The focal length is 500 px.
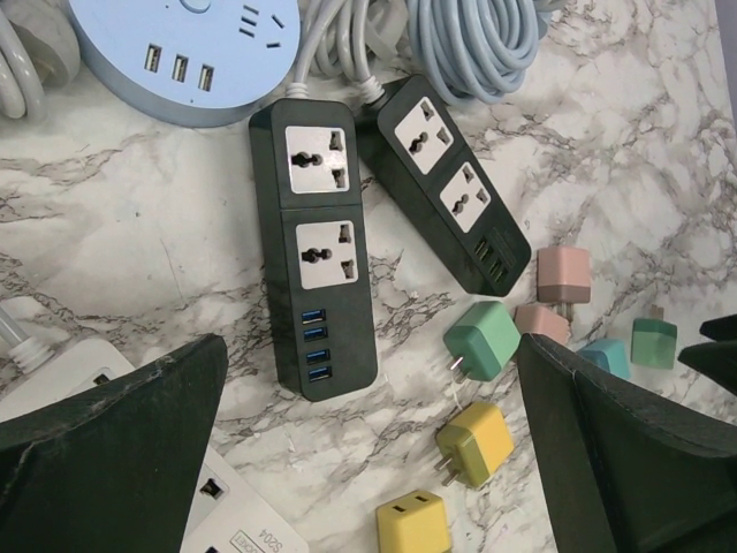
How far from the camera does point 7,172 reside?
9.06 inches

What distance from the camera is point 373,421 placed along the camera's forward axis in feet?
1.054

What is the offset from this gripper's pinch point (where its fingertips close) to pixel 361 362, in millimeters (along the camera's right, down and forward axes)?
(-6, 28, 132)

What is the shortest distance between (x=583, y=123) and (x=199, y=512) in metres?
0.441

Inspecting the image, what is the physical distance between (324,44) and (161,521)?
0.838 feet

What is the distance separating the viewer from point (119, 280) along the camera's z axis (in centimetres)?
25.0

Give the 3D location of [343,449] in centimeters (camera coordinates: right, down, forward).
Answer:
(-1.5, 10.7, 30.9)

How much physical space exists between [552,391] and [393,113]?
0.207 m

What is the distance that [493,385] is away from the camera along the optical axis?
0.380 metres

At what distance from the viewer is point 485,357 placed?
1.116ft

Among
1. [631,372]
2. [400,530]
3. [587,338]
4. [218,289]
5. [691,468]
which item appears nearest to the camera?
[691,468]

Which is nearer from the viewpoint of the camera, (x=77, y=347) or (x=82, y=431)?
(x=82, y=431)

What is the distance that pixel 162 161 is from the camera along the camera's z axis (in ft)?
0.867

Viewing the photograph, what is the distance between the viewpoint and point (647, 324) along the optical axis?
0.477 metres

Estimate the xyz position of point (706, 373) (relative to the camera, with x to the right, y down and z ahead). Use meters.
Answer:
(0.291, 0.084, 0.408)

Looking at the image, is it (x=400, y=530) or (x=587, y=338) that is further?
(x=587, y=338)

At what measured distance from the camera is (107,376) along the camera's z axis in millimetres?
218

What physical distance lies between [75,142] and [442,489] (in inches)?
12.02

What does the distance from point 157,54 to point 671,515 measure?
0.262m

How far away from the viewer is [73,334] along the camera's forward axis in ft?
0.785

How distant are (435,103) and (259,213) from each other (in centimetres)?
12.4

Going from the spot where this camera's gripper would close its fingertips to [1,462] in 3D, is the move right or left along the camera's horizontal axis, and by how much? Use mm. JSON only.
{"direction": "left", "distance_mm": 49}

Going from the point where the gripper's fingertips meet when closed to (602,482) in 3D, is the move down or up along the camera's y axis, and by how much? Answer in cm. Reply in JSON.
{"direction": "down", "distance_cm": 1.8}

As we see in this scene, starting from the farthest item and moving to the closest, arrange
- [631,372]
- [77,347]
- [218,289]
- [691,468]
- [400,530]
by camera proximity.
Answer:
1. [631,372]
2. [400,530]
3. [218,289]
4. [77,347]
5. [691,468]

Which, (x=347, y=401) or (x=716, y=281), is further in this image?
(x=716, y=281)

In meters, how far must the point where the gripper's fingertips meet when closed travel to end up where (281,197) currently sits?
0.130

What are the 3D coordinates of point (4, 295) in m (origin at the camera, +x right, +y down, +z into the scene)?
(-0.160, 0.008, 0.227)
